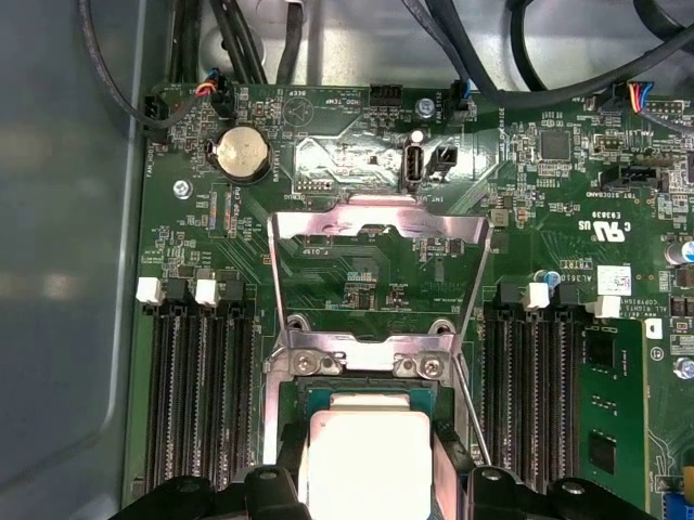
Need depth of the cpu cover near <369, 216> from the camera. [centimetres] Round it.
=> 17
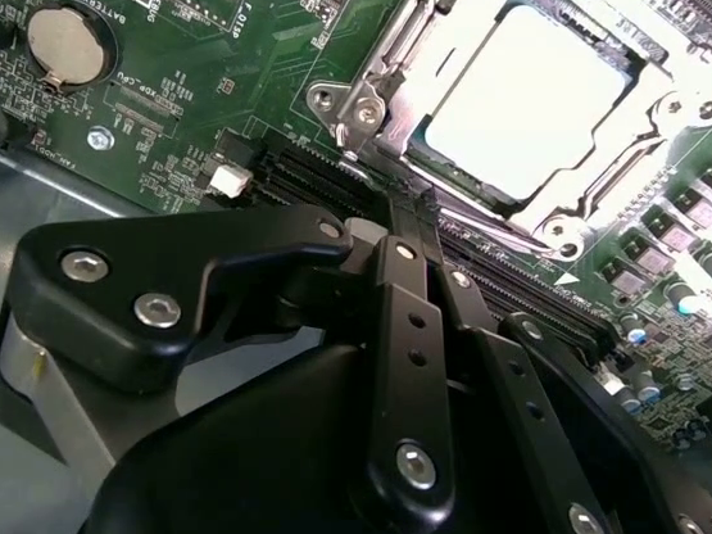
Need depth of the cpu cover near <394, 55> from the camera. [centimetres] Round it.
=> 13
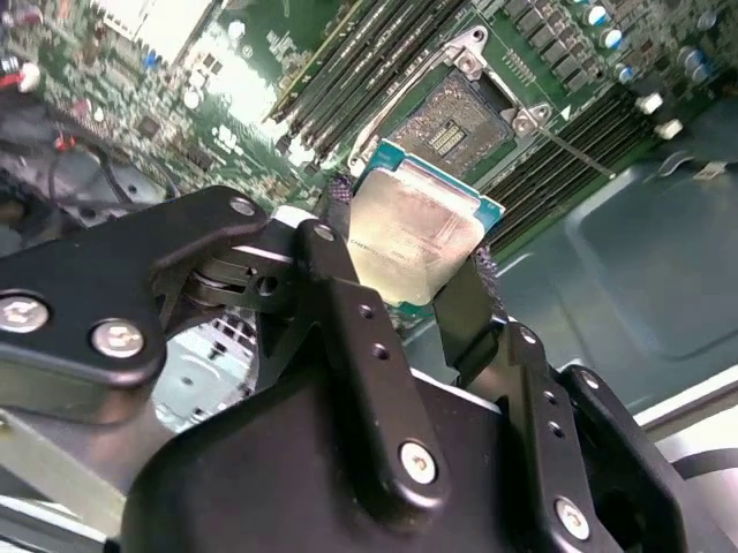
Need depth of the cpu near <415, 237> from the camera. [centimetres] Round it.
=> 14
